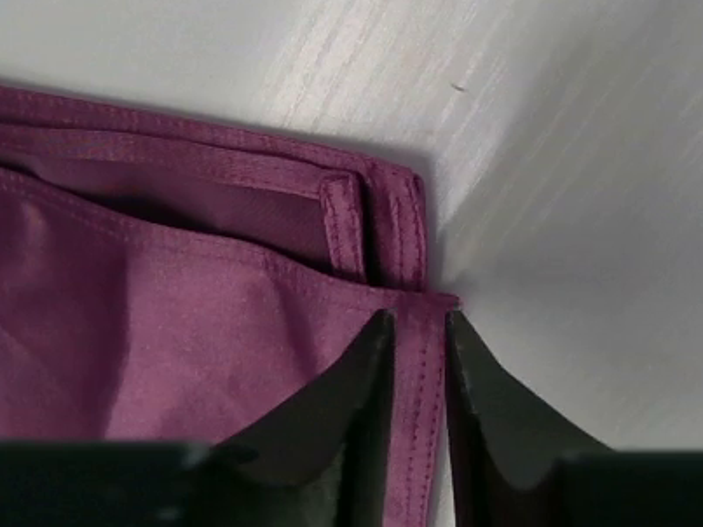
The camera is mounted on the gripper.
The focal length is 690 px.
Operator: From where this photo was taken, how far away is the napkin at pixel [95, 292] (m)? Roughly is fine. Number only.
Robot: 0.20
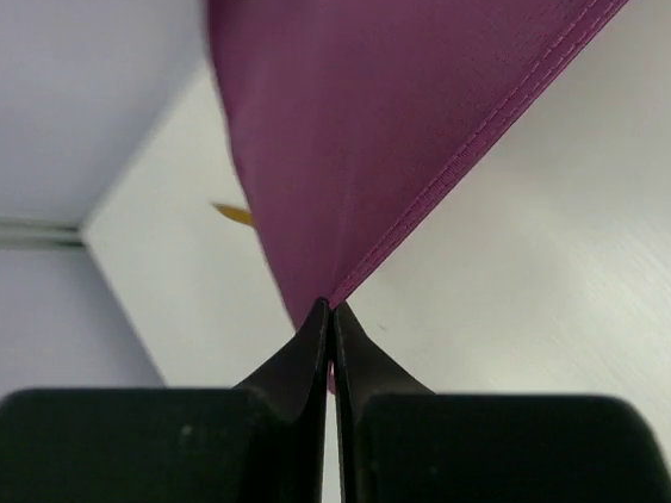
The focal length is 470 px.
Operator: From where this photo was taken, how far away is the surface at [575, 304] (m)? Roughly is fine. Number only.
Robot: 0.37
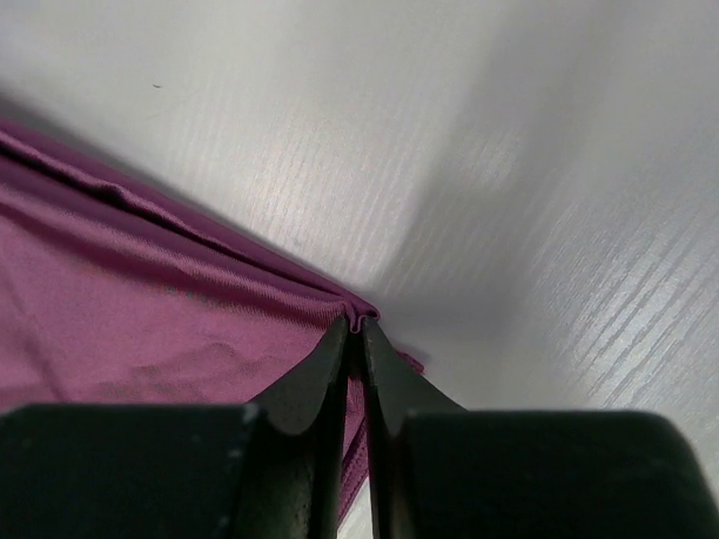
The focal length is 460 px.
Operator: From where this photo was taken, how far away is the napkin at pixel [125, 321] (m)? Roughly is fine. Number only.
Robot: 0.18
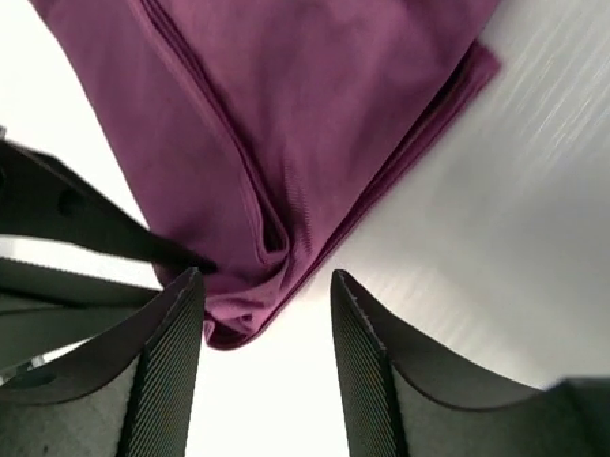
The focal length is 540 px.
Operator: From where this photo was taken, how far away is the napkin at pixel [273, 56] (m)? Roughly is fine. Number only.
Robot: 0.19
